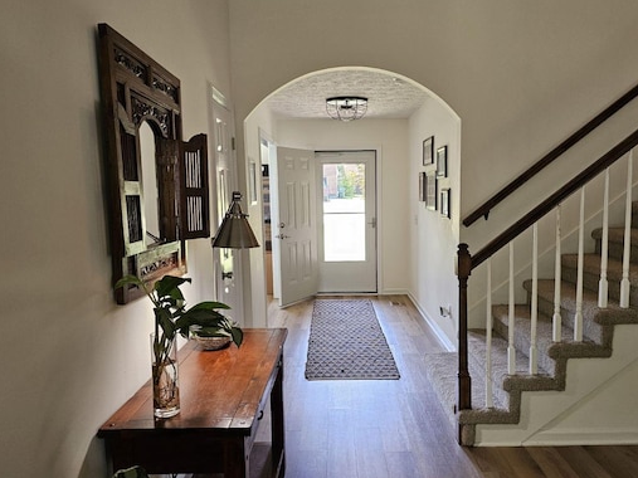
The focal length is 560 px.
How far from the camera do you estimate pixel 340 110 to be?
625cm

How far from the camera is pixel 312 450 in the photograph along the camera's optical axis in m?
2.96

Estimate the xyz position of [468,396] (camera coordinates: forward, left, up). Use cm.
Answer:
(292, -80, -84)

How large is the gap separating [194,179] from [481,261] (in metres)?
1.50

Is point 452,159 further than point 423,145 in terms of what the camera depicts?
No

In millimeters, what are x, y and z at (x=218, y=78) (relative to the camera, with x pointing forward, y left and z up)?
(3406, 597, 954)

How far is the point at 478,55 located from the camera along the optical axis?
3.66m

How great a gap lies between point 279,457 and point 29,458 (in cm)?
159

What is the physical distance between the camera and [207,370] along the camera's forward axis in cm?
214

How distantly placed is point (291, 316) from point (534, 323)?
12.5ft

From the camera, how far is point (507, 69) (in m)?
3.66

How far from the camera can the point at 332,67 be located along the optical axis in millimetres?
3722

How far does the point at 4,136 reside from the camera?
1.24 metres

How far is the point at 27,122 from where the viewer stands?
134 cm

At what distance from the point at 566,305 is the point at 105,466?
2.55 metres

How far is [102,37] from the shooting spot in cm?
177

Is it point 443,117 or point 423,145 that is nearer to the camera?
point 443,117

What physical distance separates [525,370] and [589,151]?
1.58 meters

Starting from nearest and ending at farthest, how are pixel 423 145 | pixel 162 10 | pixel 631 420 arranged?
pixel 162 10 → pixel 631 420 → pixel 423 145

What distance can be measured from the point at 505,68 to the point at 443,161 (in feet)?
3.90

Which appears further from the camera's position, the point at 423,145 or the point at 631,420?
the point at 423,145

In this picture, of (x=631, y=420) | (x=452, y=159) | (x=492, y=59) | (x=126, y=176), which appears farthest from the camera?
(x=452, y=159)

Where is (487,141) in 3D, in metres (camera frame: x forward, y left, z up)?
(3.72, -1.13, 0.65)
